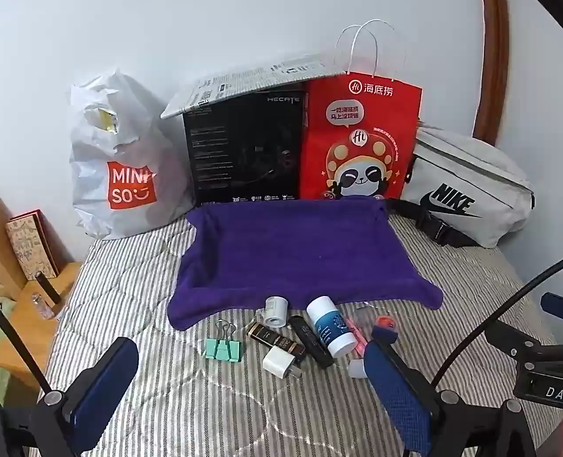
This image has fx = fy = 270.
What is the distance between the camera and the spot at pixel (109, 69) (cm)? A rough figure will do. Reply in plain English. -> The estimated depth of the spot at pixel (109, 69) from the camera is 41 cm.
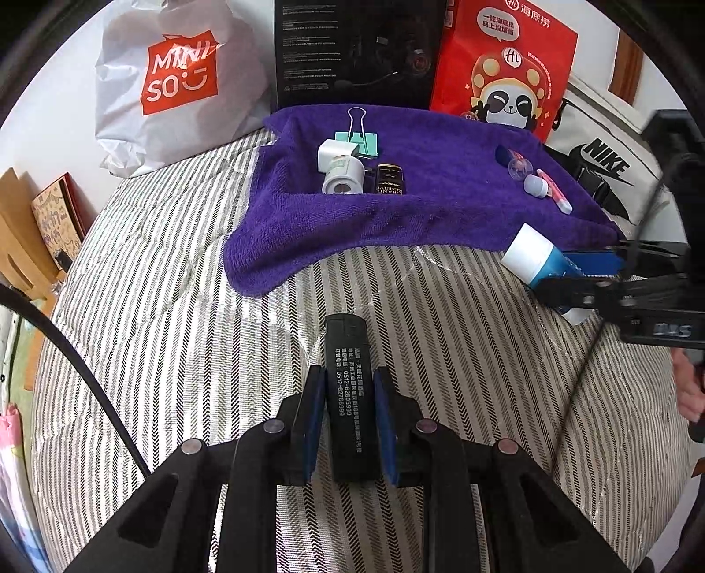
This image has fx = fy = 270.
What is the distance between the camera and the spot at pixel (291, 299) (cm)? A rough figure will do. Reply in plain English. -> The estimated depth of the spot at pixel (291, 299) from the camera is 15 cm.
